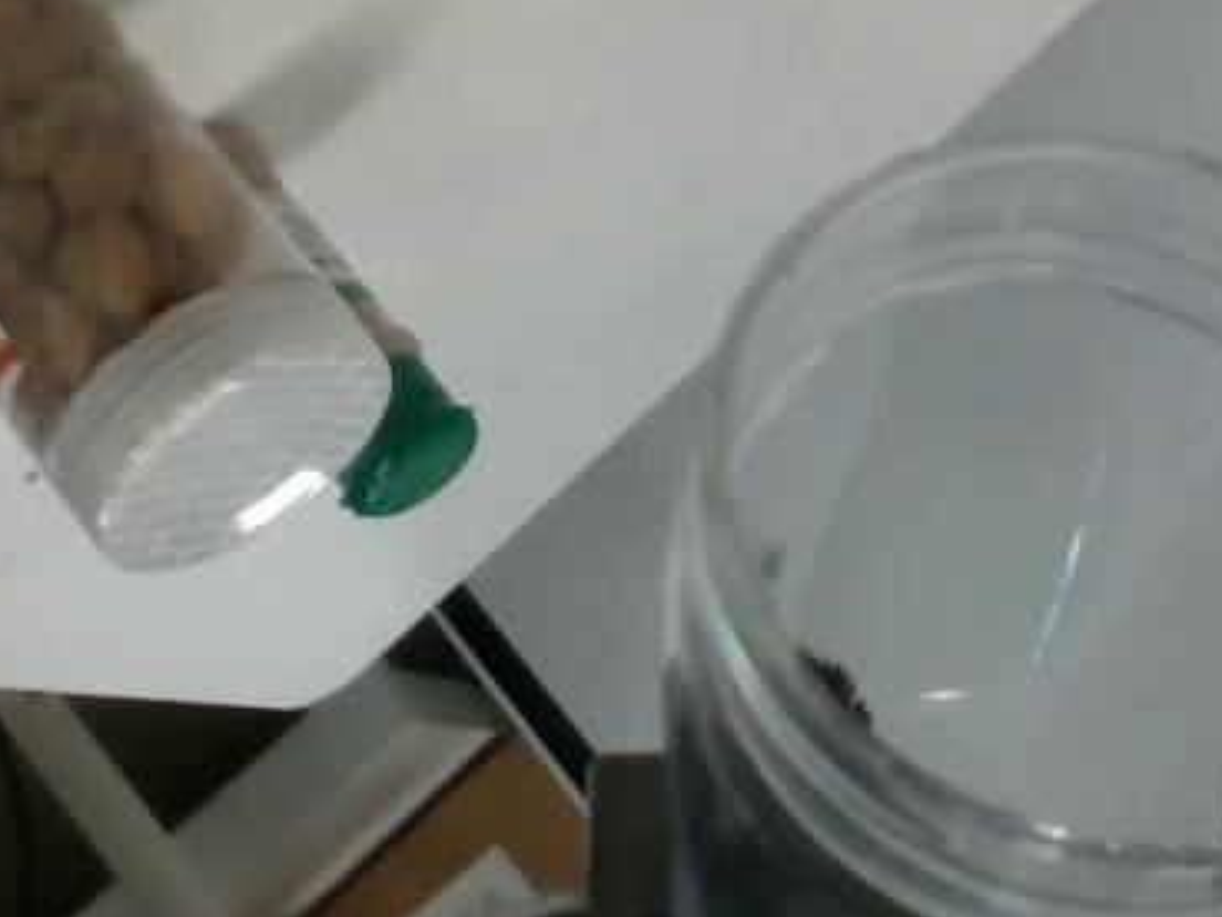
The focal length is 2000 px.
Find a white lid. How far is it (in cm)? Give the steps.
Pixel: (207, 430)
Edge pixels: (84, 519), (355, 321)
Apparent size = √((355 - 84)² + (519 - 321)²) = 336 px
True size ≈ 6.1 cm
Distance from the camera = focal length · true size / apparent size = 2000 · 6.1 / 336 = 36.3 cm
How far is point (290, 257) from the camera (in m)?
0.379
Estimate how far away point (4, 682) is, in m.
0.669
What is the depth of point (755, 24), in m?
0.638
